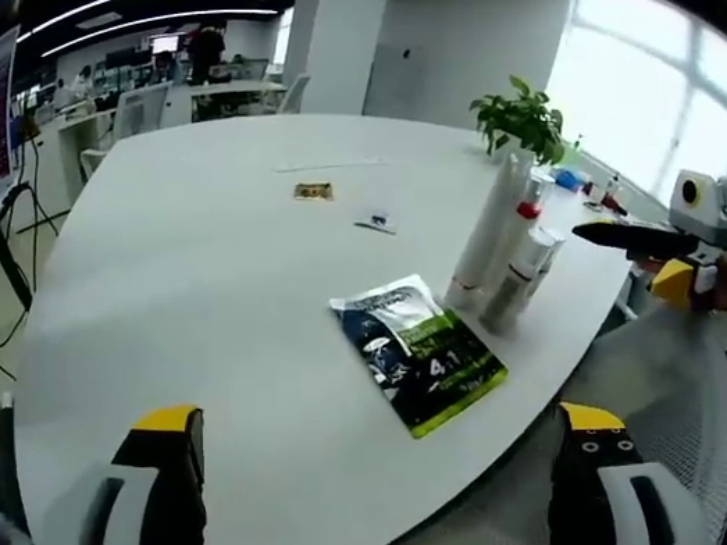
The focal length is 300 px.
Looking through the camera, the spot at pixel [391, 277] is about 13.8 in away.
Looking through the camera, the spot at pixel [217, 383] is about 8.3 in away.
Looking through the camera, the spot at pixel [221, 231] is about 14.5 in away.
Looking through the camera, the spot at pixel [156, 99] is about 48.6 in away.
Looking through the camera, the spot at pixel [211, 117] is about 113.9 in away.
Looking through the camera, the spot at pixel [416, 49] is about 103.8 in away.
